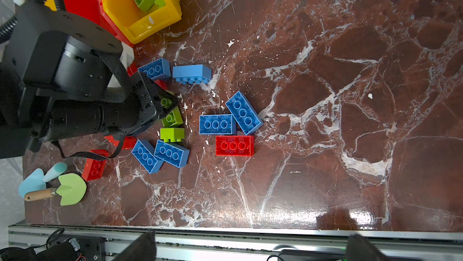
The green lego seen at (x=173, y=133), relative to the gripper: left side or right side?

That's left.

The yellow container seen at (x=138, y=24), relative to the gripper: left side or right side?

That's left.

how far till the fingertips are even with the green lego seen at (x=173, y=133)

I'd say 258 millimeters.

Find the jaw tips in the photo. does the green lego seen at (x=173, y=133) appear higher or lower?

In the photo, the green lego seen at (x=173, y=133) appears higher than the jaw tips.

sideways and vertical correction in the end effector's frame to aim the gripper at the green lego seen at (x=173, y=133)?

The alignment correction needed for the green lego seen at (x=173, y=133) in the gripper's frame is 132 millimeters to the left and 78 millimeters down.

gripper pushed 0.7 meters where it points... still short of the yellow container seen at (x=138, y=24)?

No

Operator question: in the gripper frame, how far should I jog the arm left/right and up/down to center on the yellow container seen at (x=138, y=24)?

The gripper should go 202 millimeters to the left and 90 millimeters up.

